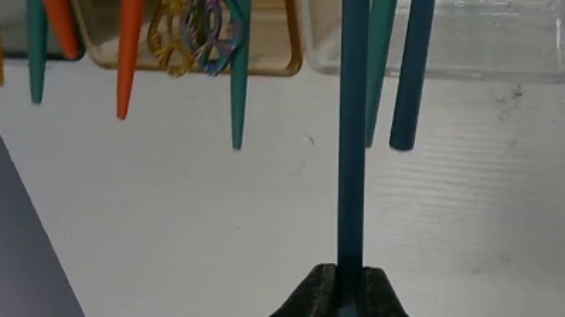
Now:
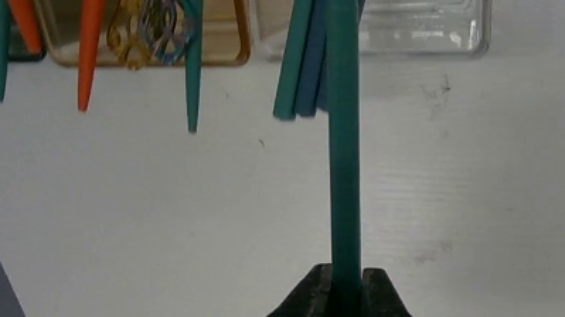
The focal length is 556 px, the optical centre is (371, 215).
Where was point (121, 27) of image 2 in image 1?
[162, 27]
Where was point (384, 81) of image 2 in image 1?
[448, 82]
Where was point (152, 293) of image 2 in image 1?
[195, 283]
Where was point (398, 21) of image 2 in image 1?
[468, 19]
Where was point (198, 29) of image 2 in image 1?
[245, 33]
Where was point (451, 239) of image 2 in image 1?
[511, 254]
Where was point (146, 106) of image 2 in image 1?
[191, 97]
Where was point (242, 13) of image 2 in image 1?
[295, 17]
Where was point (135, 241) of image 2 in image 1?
[179, 231]
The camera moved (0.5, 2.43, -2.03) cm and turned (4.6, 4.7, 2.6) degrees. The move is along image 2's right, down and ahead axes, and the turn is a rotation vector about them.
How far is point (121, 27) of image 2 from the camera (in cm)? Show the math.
Match in image 1: (162, 27)
Lens distortion: small
Without the rotation = (162, 27) rotated by (-4.6, -4.7, -2.6) degrees = (106, 81)
Shift in y = 81 - 27 = 54 px
Pixels from centre = 81 - 215 = -134 px
Depth = (focal length · move down - pixels from centre · move ahead) / shift = (556 · 2.43 - (-134) · (-2.03)) / 54 = (1351.08 - 272.02) / 54 = 1079.06 / 54 = 20.0 cm
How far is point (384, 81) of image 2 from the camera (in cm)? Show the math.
Match in image 1: (448, 82)
Lens distortion: small
Without the rotation = (448, 82) rotated by (-4.6, -4.7, -2.6) degrees = (396, 127)
Shift in y = 127 - 81 = 46 px
Pixels from centre = 127 - 215 = -88 px
Depth = (focal length · move down - pixels from centre · move ahead) / shift = (556 · 2.43 - (-88) · (-2.03)) / 46 = (1351.08 - 178.64) / 46 = 1172.44 / 46 = 25.5 cm
